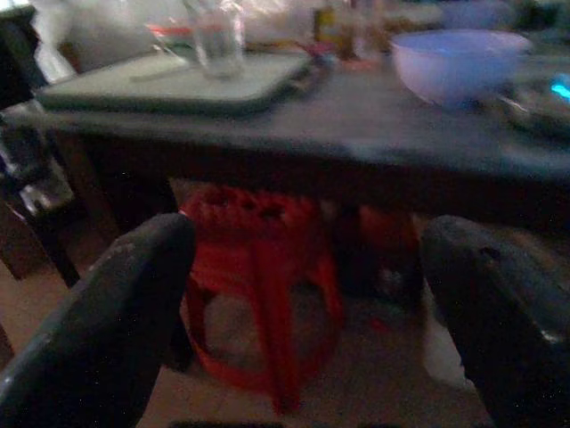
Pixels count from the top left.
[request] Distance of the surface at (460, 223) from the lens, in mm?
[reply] 93 mm
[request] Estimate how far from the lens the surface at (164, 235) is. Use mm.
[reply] 82 mm
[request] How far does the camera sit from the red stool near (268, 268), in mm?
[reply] 604 mm
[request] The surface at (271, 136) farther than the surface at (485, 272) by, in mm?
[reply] 287 mm
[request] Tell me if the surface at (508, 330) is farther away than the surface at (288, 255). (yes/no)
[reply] no
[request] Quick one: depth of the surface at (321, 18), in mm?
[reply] 584 mm
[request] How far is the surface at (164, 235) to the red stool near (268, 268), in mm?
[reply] 529 mm
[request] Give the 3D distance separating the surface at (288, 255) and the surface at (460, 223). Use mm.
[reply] 554 mm
